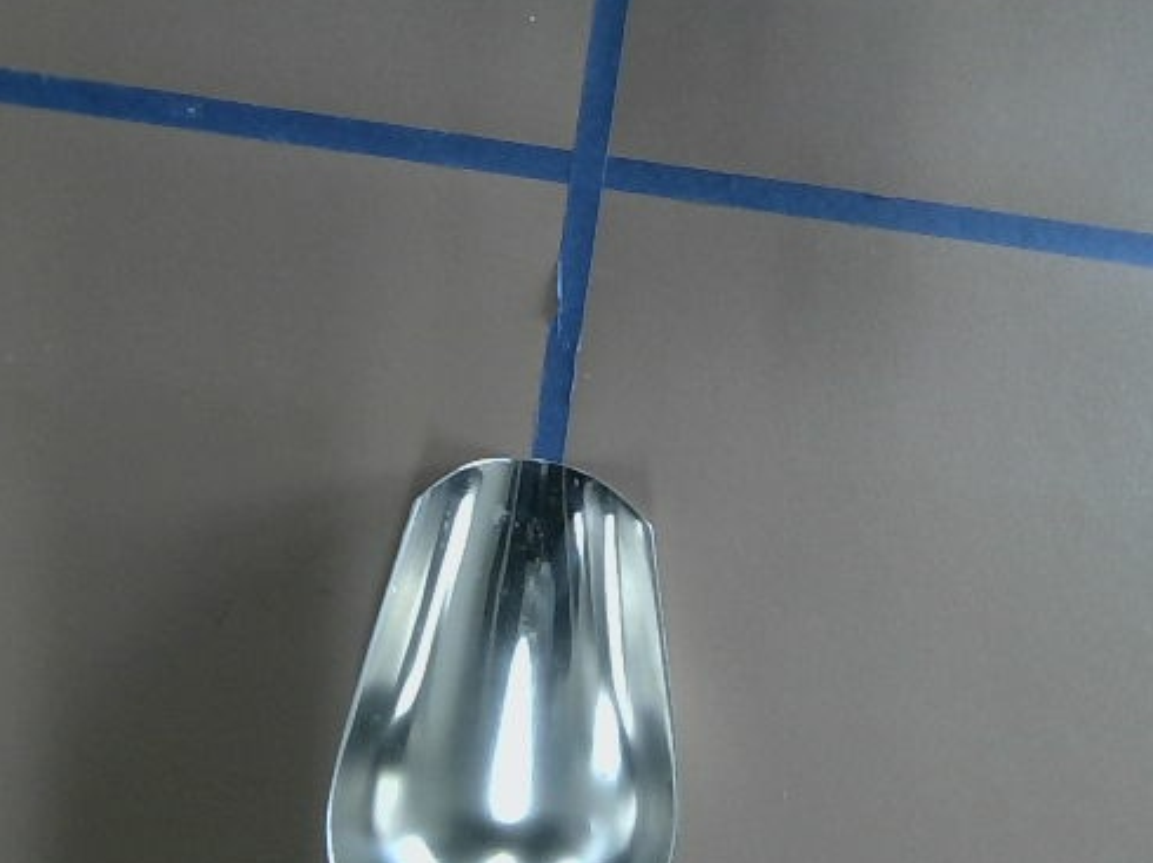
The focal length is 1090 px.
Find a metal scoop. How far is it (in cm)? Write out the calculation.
Pixel: (502, 807)
Edges: (347, 731), (671, 731)
Apparent span = 671 - 347 = 324 px
Physical span: about 9.5 cm
Depth = focal length * physical span / apparent span = 1090 * 9.5 / 324 = 32.0 cm
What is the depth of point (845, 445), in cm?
34.1
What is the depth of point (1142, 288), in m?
0.342
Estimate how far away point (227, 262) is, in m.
0.327
